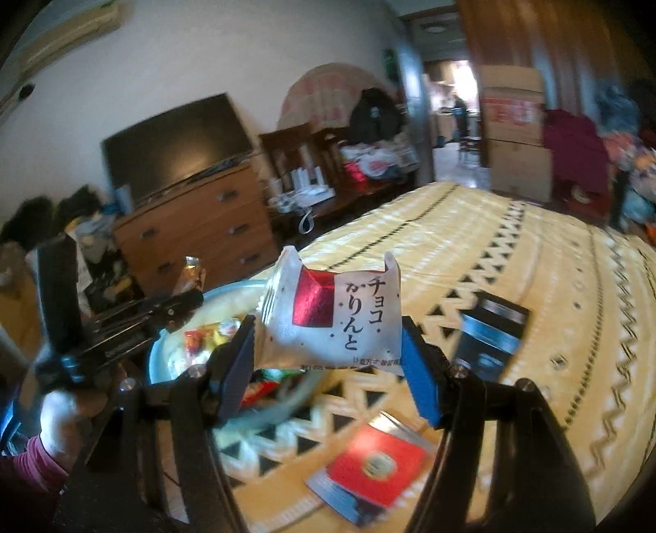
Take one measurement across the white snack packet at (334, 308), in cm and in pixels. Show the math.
Actual span ≈ 6.7 cm
Edges: (260, 304), (400, 313)
Apparent span = sqrt((400 - 260)^2 + (313 - 304)^2) = 140 px
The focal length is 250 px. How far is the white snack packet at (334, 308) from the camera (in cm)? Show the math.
Distance from the camera = focal length * actual span / apparent span = 250 * 6.7 / 140 = 12.0 cm
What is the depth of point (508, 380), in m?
0.333
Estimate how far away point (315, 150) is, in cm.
176.4
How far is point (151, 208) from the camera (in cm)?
95.4
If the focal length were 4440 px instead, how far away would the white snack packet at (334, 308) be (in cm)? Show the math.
Distance from the camera = focal length * actual span / apparent span = 4440 * 6.7 / 140 = 212.5 cm
